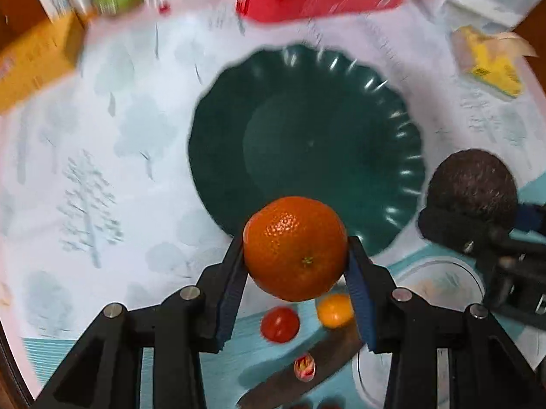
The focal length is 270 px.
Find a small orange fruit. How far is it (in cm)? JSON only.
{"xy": [294, 241], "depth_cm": 9.3}
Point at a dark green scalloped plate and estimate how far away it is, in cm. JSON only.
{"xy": [294, 120], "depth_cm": 27.3}
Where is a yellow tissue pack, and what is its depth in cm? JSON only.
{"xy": [484, 56], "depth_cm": 30.8}
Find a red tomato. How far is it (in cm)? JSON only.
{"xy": [280, 325], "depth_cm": 19.9}
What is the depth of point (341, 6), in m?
0.313
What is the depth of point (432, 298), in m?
0.249
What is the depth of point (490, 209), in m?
0.099
